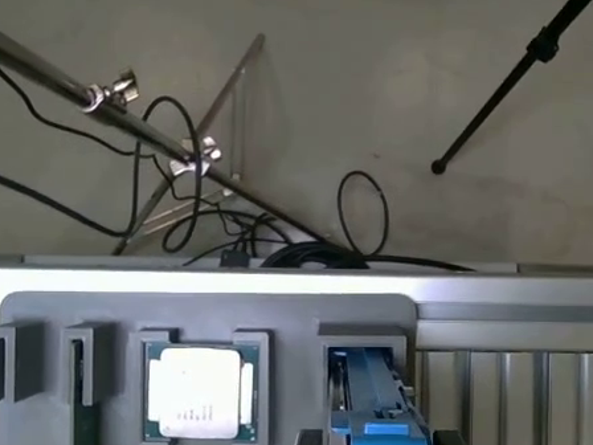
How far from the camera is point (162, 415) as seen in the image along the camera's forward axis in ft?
0.804

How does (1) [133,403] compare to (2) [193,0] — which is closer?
(1) [133,403]

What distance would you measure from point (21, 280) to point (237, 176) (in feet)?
2.777

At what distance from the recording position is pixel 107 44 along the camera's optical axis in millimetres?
1172

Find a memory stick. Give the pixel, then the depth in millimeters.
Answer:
(84, 443), 245 millimeters

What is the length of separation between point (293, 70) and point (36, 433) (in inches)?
38.39

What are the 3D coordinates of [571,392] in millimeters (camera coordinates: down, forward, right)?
(86, 247, 138)

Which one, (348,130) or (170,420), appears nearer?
(170,420)

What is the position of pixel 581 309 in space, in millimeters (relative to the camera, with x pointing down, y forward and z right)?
(43, 249, 144)

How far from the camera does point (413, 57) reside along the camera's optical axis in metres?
1.113

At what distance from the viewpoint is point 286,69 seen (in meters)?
1.131

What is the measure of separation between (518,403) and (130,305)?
0.656ft

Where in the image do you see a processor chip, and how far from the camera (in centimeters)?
(197, 391), 24.4 centimeters

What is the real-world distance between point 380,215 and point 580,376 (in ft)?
2.775

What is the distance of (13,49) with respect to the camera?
1.145 ft

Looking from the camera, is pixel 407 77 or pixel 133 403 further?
pixel 407 77

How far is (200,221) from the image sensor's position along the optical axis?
107.4 centimetres

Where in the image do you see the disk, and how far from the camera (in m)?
(387, 433), 0.102 m

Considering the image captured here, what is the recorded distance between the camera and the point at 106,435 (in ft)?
0.848

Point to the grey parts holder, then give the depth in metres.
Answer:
[289,323], 0.255 metres

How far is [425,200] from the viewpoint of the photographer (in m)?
1.083
